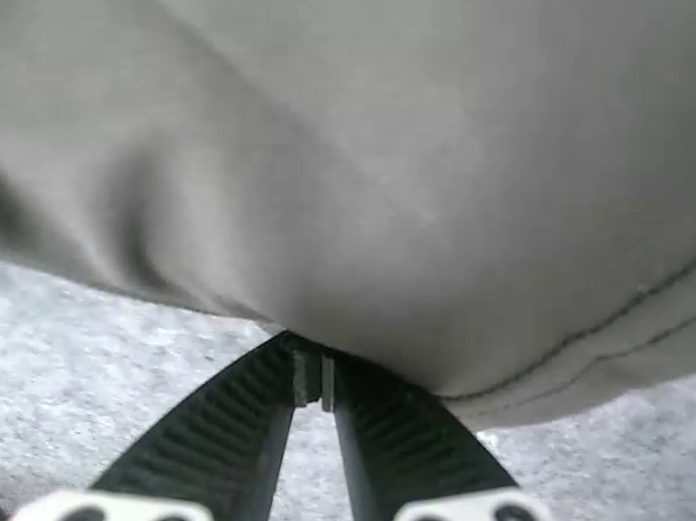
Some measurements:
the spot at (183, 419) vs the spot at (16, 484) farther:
the spot at (16, 484)
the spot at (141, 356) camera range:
14.2 cm
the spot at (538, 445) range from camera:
14.4 cm
